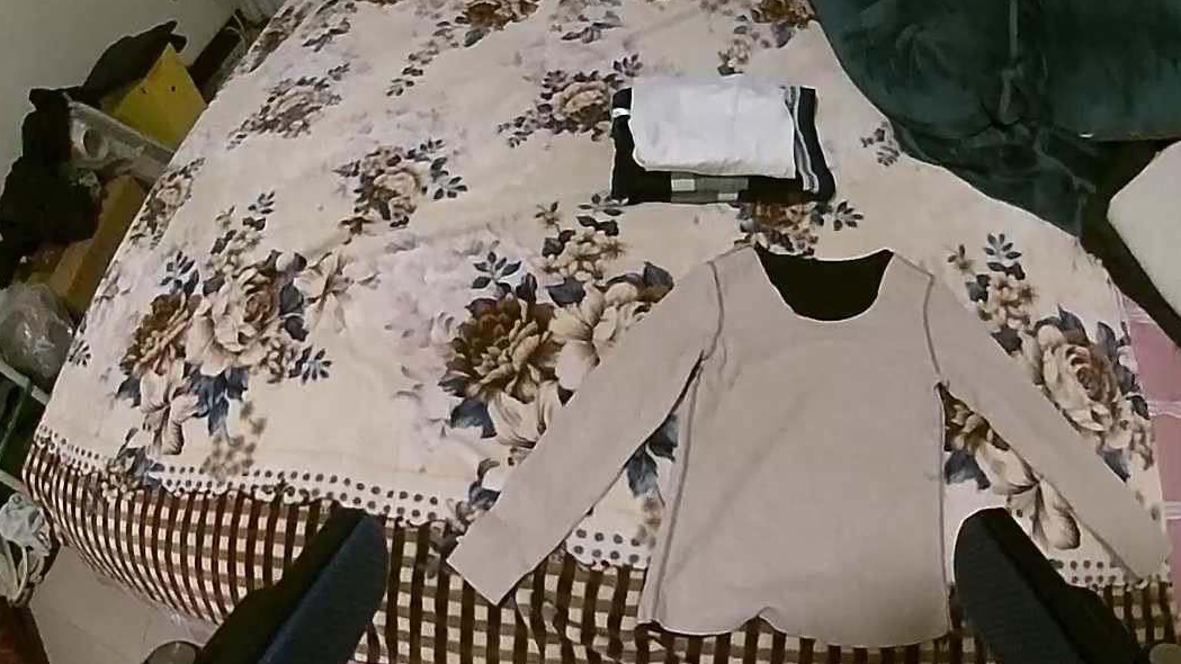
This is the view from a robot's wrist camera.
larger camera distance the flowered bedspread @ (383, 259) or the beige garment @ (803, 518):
flowered bedspread
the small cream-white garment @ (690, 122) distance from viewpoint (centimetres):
80.1
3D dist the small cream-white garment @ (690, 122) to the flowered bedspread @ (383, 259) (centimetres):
39.4
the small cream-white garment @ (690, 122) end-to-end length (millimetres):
197
